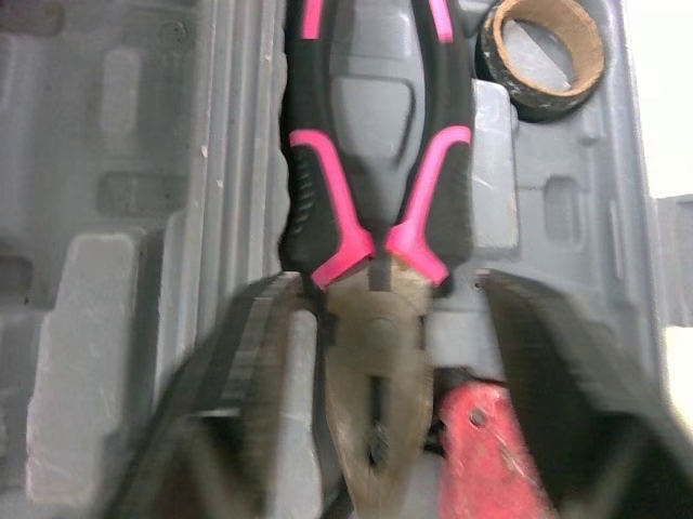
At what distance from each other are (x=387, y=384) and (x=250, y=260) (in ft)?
0.170

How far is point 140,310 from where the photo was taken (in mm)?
109

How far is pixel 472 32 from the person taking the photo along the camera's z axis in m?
0.141

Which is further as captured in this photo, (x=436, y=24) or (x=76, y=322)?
(x=436, y=24)

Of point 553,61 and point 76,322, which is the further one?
point 553,61

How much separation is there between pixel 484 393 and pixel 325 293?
2.01 inches

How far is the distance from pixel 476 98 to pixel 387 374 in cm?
8.7

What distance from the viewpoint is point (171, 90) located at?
124 millimetres

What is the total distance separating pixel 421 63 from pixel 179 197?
89 mm

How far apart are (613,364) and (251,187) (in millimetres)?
90

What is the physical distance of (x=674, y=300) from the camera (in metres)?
0.125

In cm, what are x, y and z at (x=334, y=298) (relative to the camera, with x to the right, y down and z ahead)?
(-0.4, 1.1, 11.6)

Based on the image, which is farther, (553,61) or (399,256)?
(553,61)

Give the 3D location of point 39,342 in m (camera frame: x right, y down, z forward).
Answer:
(-0.078, 0.021, 0.107)

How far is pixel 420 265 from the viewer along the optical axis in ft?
0.363

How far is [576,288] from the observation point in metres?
0.137

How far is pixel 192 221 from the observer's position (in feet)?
0.356

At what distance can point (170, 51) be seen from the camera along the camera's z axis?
0.125 m

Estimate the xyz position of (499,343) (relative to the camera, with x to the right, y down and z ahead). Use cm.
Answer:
(3.5, 1.9, 9.8)

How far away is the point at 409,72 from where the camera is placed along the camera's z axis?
0.140 meters

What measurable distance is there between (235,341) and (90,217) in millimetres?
71
